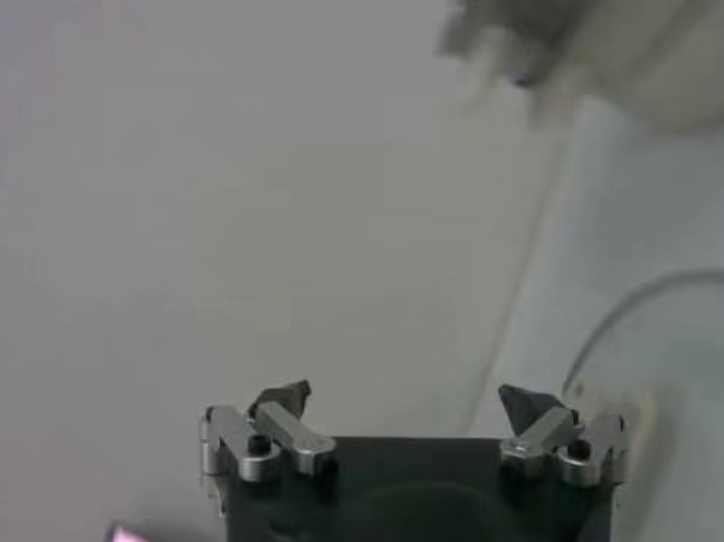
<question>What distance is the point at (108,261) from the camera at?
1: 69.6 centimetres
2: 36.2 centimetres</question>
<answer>1</answer>
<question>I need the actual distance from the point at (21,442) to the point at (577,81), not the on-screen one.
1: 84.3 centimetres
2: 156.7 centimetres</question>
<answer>1</answer>
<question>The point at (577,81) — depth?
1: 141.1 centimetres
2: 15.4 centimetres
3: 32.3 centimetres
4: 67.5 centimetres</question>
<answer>3</answer>
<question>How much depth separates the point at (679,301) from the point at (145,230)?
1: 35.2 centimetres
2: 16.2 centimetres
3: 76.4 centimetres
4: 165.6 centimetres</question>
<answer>1</answer>
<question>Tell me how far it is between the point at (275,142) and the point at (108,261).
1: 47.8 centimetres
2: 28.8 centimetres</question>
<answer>2</answer>
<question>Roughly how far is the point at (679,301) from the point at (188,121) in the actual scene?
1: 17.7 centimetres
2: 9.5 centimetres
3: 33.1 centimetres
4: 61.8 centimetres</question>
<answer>4</answer>
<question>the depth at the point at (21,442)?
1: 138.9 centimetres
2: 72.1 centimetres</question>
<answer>2</answer>
